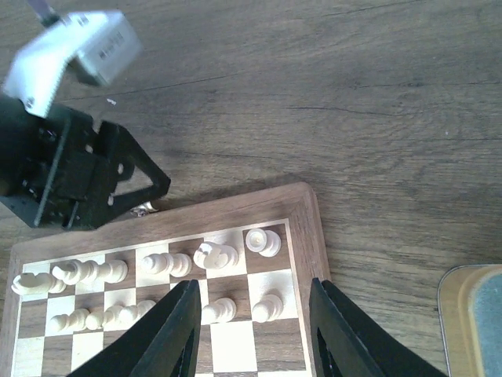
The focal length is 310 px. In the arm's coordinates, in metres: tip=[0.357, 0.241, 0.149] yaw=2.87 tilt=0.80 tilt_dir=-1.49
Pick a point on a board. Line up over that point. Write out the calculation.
Board: pixel (269, 349)
Going straight down, the gripper lands at: (317, 290)
Gap right in the picture: about -0.027 m
Gap up in the picture: about -0.036 m
Picture right, in the arm's axes = (cos(yaw), sin(yaw)) = (cos(2.87), sin(2.87)) = (-0.963, 0.268)
Picture up, in the arm's axes = (-sin(yaw), cos(yaw)) = (-0.268, -0.963)
Move = gap right * picture right + gap up * picture up = -0.027 * (-0.963, 0.268) + (-0.036) * (-0.268, -0.963) = (0.036, 0.027) m
Target = tip + move = (0.357, 0.241) + (0.036, 0.027) = (0.393, 0.268) m
Length of the move = sqrt(0.036^2 + 0.027^2) = 0.045 m
Lined up already (within 0.02 m)? 0.045 >= 0.02, so no
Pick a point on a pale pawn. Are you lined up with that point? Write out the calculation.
Pale pawn: pixel (176, 265)
Going straight down, the gripper lands at: (317, 290)
Gap right in the picture: about -0.092 m
Gap up in the picture: about 0.016 m
Picture right, in the arm's axes = (cos(yaw), sin(yaw)) = (cos(2.87), sin(2.87)) = (-0.963, 0.268)
Picture up, in the arm's axes = (-sin(yaw), cos(yaw)) = (-0.268, -0.963)
Move = gap right * picture right + gap up * picture up = -0.092 * (-0.963, 0.268) + 0.016 * (-0.268, -0.963) = (0.084, -0.040) m
Target = tip + move = (0.357, 0.241) + (0.084, -0.040) = (0.441, 0.201) m
Length of the move = sqrt(0.084^2 + (-0.040)^2) = 0.093 m
Lined up (within 0.02 m)? 0.093 >= 0.02, so no
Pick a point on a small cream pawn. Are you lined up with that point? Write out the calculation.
Small cream pawn: pixel (269, 308)
Going straight down, the gripper lands at: (317, 290)
Gap right in the picture: about -0.024 m
Gap up in the picture: about -0.010 m
Picture right, in the arm's axes = (cos(yaw), sin(yaw)) = (cos(2.87), sin(2.87)) = (-0.963, 0.268)
Picture up, in the arm's axes = (-sin(yaw), cos(yaw)) = (-0.268, -0.963)
Move = gap right * picture right + gap up * picture up = -0.024 * (-0.963, 0.268) + (-0.010) * (-0.268, -0.963) = (0.026, 0.003) m
Target = tip + move = (0.357, 0.241) + (0.026, 0.003) = (0.383, 0.244) m
Length of the move = sqrt(0.026^2 + 0.003^2) = 0.026 m
Lined up (within 0.02 m)? 0.026 >= 0.02, so no
